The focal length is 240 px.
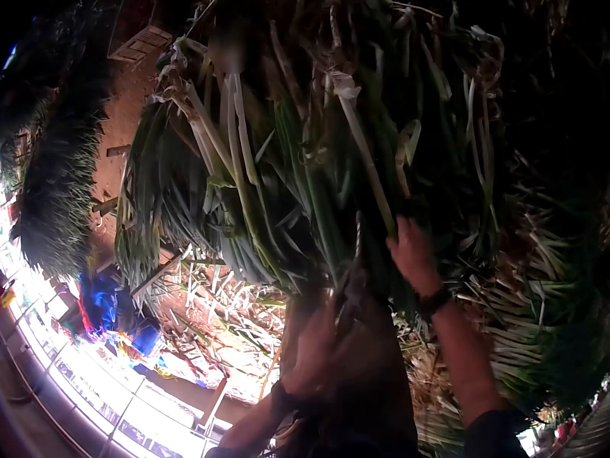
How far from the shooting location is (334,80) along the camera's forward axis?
1.389ft

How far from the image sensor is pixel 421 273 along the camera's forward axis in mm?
404

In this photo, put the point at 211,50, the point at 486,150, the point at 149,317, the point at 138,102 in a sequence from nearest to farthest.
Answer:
the point at 211,50 → the point at 486,150 → the point at 138,102 → the point at 149,317

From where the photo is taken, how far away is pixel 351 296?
37.2 cm

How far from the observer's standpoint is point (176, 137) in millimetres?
547

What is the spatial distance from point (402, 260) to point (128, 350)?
2400 millimetres

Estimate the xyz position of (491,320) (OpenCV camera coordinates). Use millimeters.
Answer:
(917, 455, 819)

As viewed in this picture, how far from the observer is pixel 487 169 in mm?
542

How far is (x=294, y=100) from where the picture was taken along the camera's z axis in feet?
1.553

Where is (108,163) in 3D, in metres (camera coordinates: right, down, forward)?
(-1.416, -0.466, 1.186)

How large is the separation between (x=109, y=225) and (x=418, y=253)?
6.630 ft

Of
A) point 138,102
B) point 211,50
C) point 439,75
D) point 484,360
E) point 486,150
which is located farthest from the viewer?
point 138,102

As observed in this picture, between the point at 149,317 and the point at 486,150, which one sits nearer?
the point at 486,150

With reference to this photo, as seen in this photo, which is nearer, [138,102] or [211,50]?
[211,50]

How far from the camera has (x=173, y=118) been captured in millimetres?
514

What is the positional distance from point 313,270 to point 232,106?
20.43 inches

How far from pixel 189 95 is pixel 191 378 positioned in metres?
1.982

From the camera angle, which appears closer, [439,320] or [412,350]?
[439,320]

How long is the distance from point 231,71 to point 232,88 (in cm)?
4.9

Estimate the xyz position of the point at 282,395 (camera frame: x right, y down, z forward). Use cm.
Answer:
(-4.2, 27.4, 31.5)

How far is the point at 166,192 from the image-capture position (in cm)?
61.6

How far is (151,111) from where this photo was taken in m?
0.506

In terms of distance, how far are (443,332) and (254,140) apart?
1.843 feet
